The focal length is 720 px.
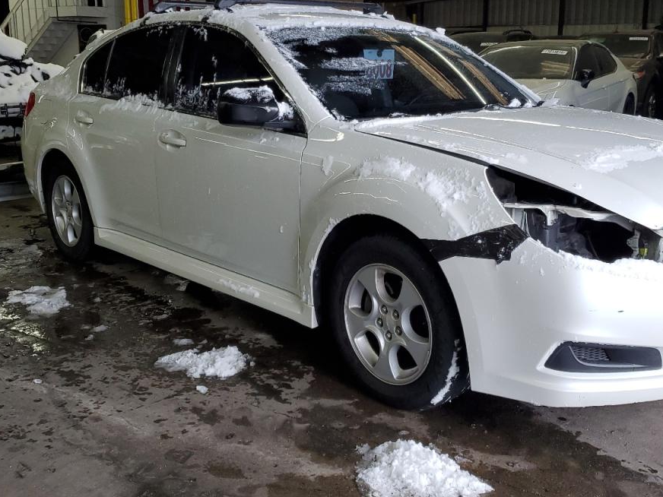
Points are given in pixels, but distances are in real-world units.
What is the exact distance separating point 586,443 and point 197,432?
58.1 inches

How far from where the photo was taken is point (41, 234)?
231 inches

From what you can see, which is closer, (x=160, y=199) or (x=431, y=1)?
(x=160, y=199)

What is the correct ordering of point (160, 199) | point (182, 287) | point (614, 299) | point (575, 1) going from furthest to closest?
1. point (575, 1)
2. point (182, 287)
3. point (160, 199)
4. point (614, 299)

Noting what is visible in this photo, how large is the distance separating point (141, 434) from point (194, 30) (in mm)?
2008

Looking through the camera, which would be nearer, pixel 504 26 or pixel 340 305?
pixel 340 305

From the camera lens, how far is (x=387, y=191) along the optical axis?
265 centimetres

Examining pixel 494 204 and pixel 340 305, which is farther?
pixel 340 305

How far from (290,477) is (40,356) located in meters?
1.66

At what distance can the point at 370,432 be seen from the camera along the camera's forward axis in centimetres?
277

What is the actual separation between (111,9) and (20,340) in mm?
16846

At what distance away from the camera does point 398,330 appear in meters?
2.77

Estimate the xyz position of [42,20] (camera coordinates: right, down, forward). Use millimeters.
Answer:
(-7464, -5922, 19069)

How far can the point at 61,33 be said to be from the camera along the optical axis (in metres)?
19.2

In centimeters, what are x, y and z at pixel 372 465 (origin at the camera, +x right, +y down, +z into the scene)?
(15, 76, 256)

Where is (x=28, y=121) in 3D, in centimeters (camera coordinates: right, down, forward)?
(-203, -86, 498)

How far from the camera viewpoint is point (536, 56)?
8364mm

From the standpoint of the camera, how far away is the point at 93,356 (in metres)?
3.58

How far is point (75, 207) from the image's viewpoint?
4.70 meters

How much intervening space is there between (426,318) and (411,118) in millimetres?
903

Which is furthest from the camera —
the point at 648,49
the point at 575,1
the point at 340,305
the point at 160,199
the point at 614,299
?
the point at 575,1

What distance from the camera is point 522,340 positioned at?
7.76 ft

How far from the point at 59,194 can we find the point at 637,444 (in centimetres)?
379
